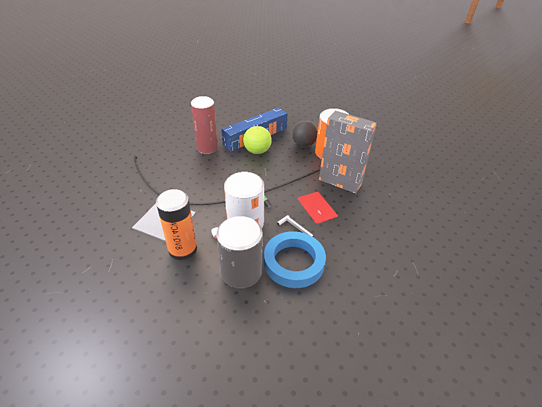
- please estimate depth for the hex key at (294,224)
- 75.3 cm
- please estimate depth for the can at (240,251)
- 57.3 cm
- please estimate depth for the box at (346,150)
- 78.1 cm
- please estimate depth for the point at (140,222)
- 75.1 cm
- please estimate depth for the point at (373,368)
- 54.9 cm
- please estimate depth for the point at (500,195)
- 84.5 cm
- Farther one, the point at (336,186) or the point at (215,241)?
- the point at (336,186)
